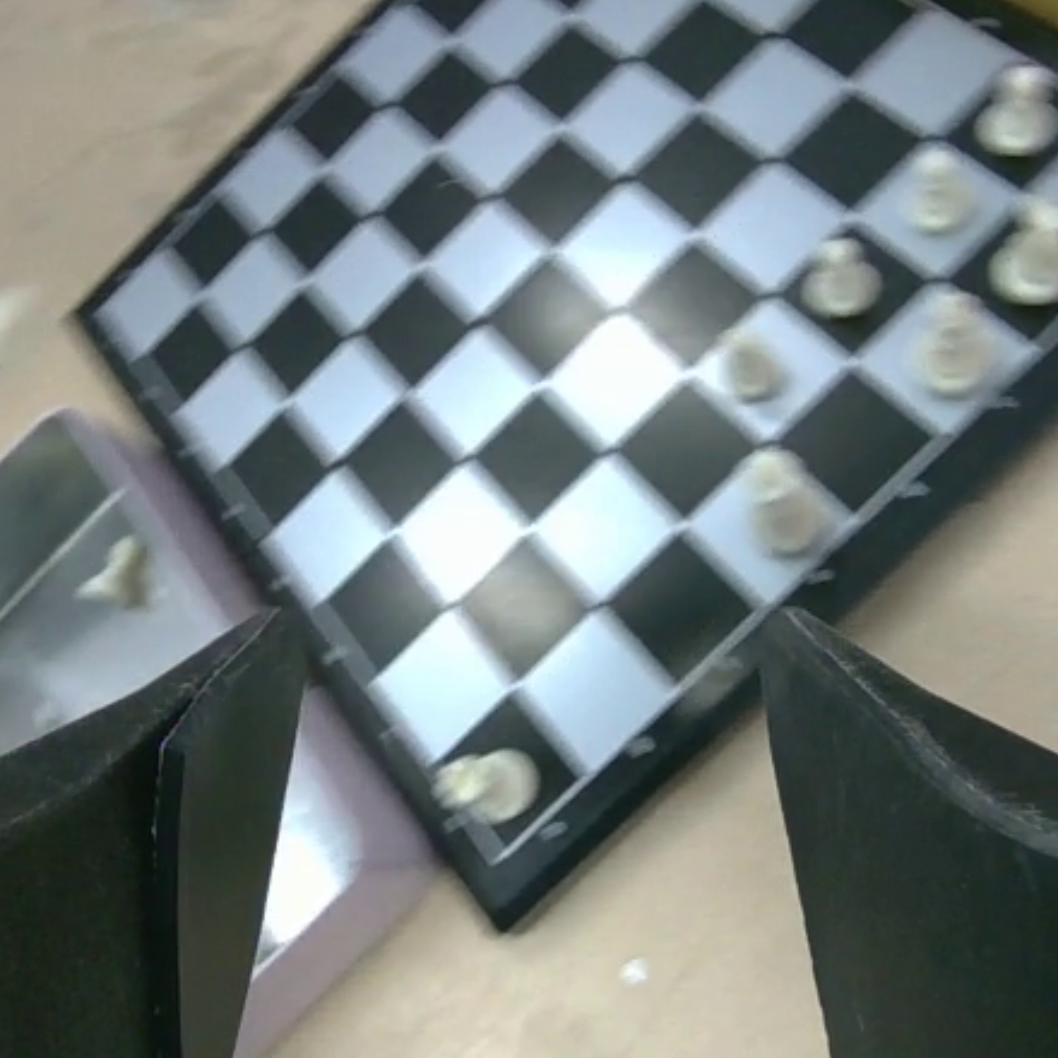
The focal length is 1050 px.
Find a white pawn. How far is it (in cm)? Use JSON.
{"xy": [842, 280], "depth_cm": 27.7}
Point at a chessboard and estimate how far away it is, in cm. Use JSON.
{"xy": [539, 434], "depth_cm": 30.7}
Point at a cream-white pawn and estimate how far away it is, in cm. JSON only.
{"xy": [958, 349], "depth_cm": 25.9}
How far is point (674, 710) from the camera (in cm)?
26.9
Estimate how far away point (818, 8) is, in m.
0.315
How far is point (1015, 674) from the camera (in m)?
0.258
